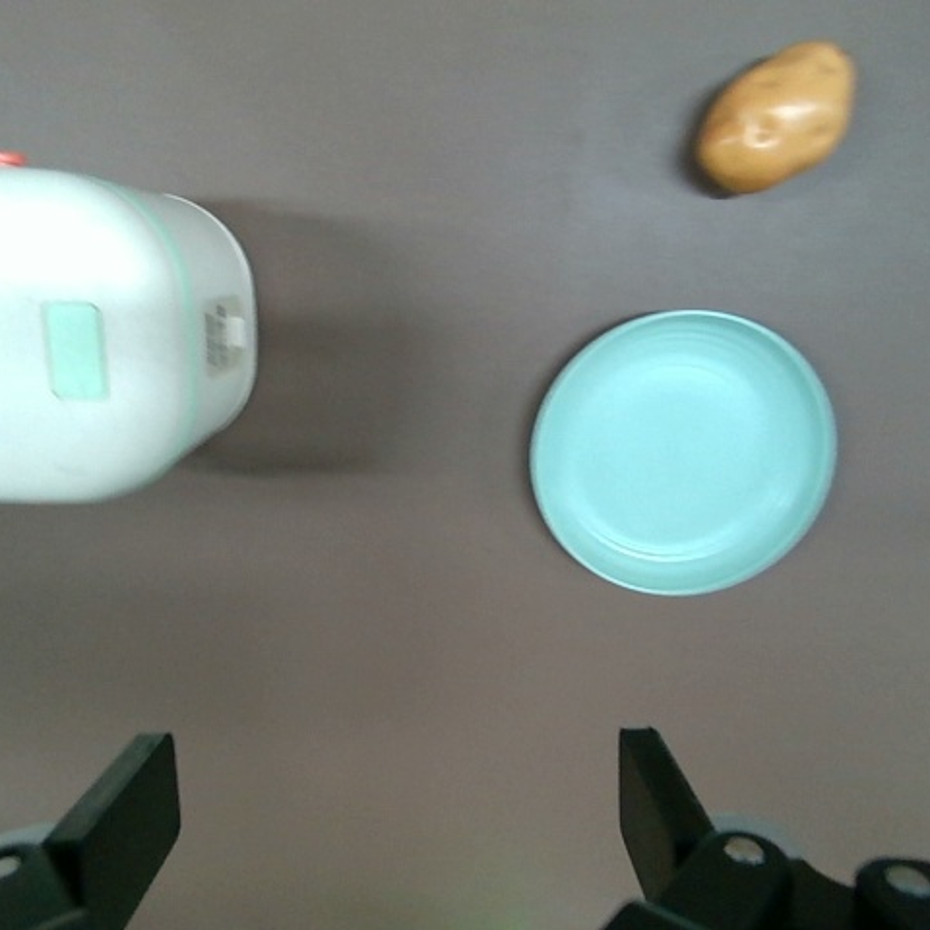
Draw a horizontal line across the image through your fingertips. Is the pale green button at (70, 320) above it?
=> yep
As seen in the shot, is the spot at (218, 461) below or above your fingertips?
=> above
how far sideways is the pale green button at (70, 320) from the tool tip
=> 6.5 inches to the left
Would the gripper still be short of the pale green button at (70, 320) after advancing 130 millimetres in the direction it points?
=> yep
